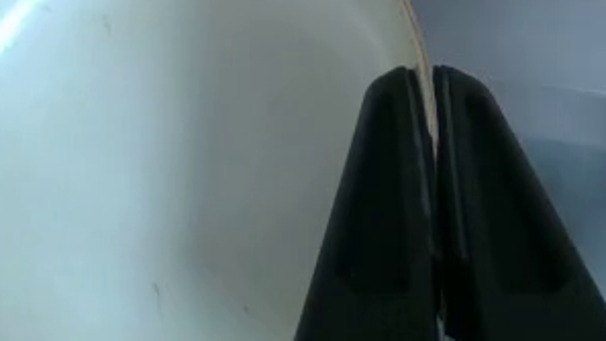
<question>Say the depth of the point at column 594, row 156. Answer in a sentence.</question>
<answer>From the lens, the point at column 594, row 156 is about 879 millimetres away.</answer>
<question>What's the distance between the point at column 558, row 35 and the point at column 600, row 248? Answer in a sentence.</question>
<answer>Measured point to point, the point at column 558, row 35 and the point at column 600, row 248 are 455 millimetres apart.</answer>
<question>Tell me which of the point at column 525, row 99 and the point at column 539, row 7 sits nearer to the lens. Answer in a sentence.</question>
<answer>When the point at column 525, row 99 and the point at column 539, row 7 are compared by distance to the camera, the closer is the point at column 539, row 7.</answer>
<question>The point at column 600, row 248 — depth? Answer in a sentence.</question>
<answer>The range from the camera to the point at column 600, row 248 is 867 millimetres.</answer>
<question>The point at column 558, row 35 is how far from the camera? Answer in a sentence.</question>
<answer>Looking through the camera, the point at column 558, row 35 is about 515 millimetres away.</answer>
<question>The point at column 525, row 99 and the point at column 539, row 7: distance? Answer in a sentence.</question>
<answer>The point at column 525, row 99 and the point at column 539, row 7 sit about 294 millimetres from each other.</answer>
